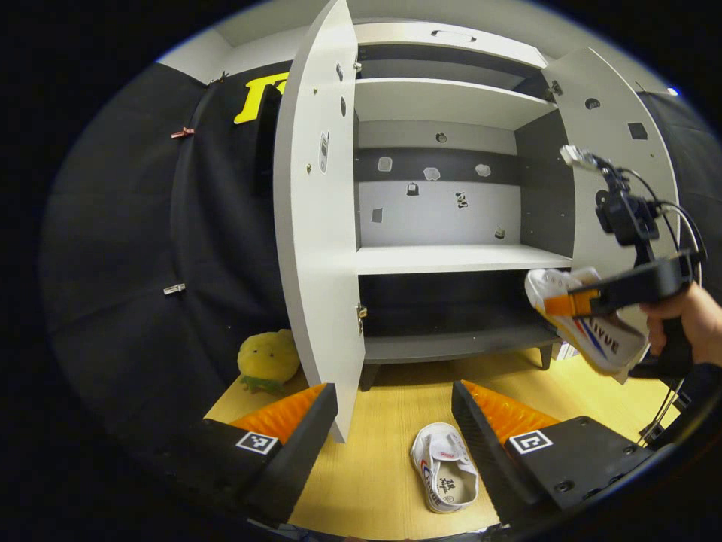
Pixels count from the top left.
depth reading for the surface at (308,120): 17.0 centimeters
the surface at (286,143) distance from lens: 15.1 centimeters
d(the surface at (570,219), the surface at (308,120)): 52.4 centimeters
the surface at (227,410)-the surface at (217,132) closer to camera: The surface at (227,410)
